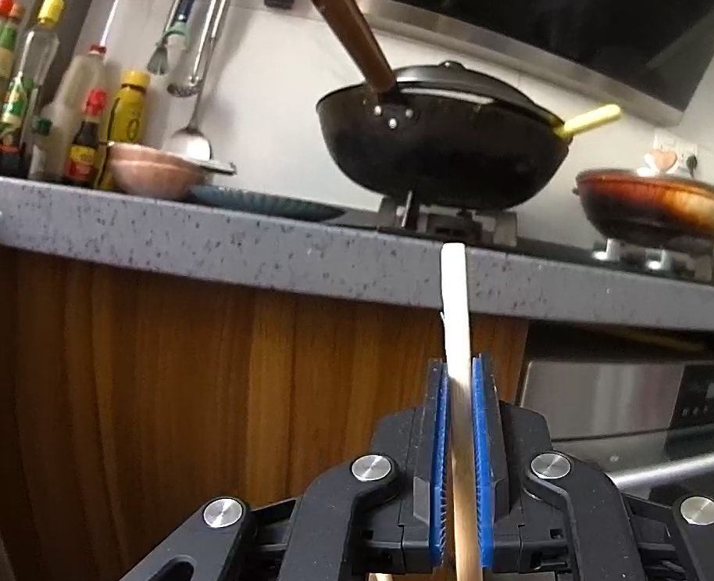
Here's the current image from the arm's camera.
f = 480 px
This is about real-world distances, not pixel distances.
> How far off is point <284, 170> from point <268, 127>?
8.7 cm
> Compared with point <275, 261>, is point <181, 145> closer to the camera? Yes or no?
no
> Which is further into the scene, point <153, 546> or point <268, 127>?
point <268, 127>
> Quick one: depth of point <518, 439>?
9.0 cm
